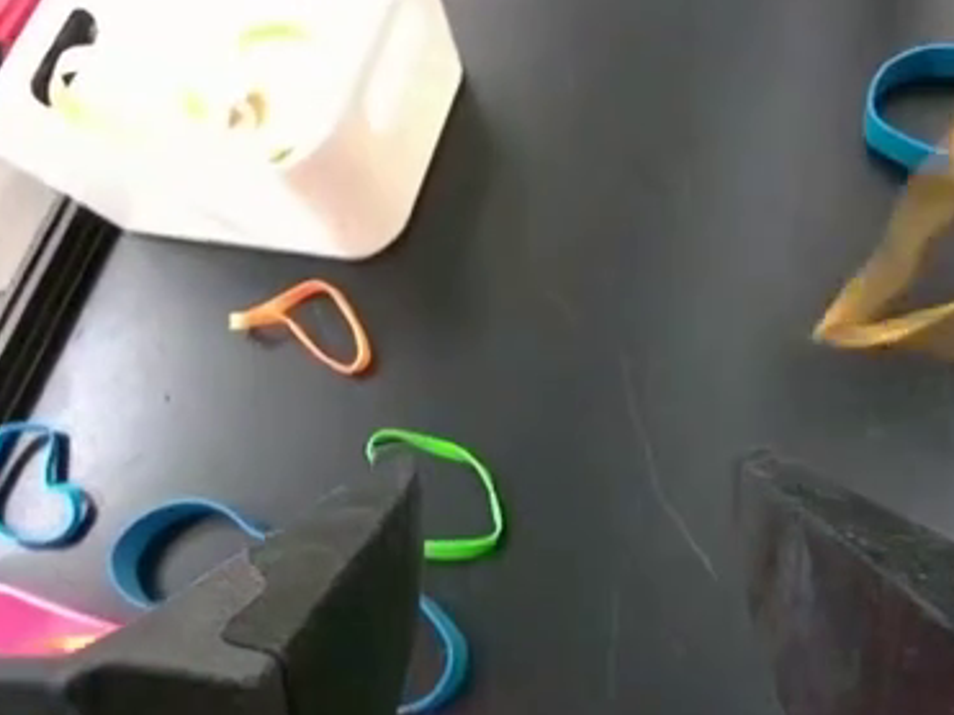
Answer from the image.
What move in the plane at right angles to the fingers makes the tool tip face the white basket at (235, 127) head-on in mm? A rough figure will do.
Adjust 148 mm to the left and 11 mm up.

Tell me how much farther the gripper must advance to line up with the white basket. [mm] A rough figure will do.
Roughly 337 mm ahead of the tips.

